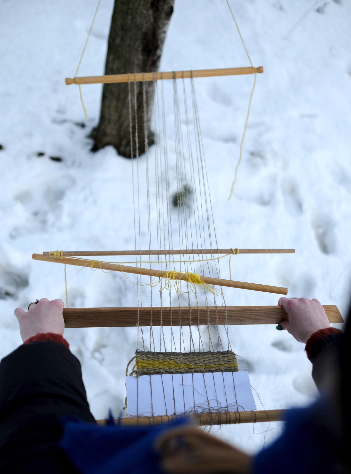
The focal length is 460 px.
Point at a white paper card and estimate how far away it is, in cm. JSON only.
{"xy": [189, 393], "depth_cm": 83.5}
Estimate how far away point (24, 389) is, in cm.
63.3
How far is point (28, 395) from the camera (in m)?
0.63
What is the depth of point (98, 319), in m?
0.93
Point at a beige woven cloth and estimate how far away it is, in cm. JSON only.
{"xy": [183, 362], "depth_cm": 87.6}
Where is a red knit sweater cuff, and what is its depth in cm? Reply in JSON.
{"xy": [48, 338], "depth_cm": 75.4}
